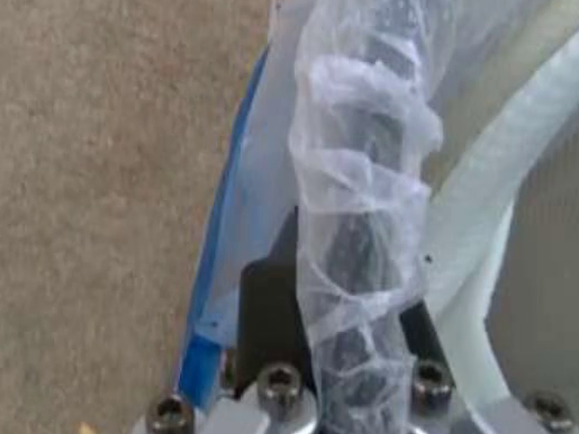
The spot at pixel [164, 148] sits thirteen inches from the camera.
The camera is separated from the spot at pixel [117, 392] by twelve inches.
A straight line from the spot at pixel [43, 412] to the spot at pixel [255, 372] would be nine inches long.
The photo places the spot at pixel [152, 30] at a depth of fourteen inches.
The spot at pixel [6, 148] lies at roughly twelve inches from the camera.
